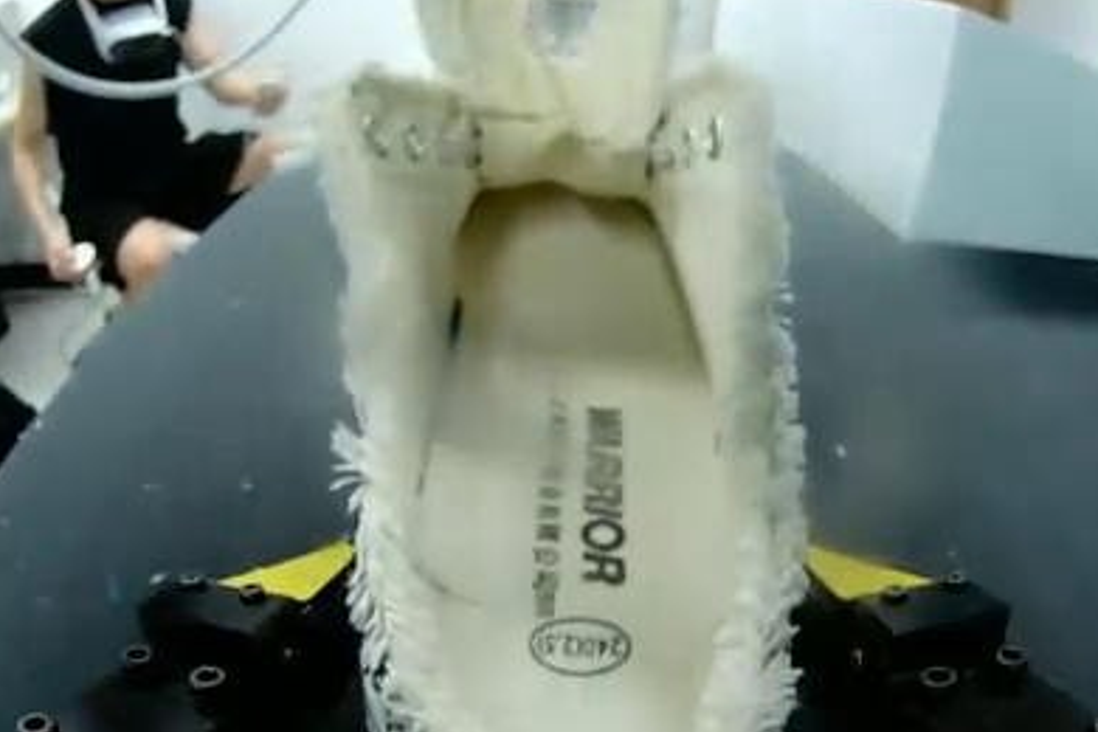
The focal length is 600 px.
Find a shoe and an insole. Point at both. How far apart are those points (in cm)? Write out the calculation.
Shoe: at (572, 454), depth ~ 13.1 cm
Insole: at (572, 525), depth ~ 11.6 cm
Gap across the image ~ 1.2 cm
Depth gap = 13.1 - 11.6 = 1.5 cm
Distance = sqrt(gap across the image**2 + depth gap**2) = sqrt(1.2**2 + 1.5**2) = 1.9 cm
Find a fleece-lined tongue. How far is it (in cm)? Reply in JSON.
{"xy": [505, 18], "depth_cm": 16.6}
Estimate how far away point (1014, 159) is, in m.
0.282
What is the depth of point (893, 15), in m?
0.283
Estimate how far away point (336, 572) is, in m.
0.088
